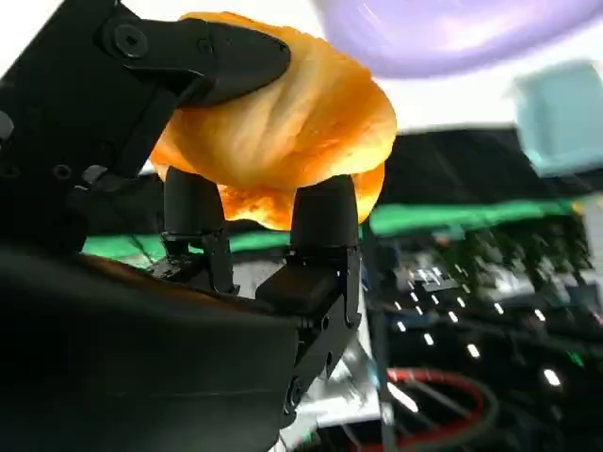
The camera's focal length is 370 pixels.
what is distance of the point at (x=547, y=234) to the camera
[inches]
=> 137.2 inches
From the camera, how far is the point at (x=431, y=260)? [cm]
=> 406.1 centimeters
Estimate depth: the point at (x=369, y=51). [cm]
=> 25.4 centimeters
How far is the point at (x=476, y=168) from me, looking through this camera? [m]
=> 0.842 meters
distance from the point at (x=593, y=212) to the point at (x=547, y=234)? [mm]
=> 1803 millimeters
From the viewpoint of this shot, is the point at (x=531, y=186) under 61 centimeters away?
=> no
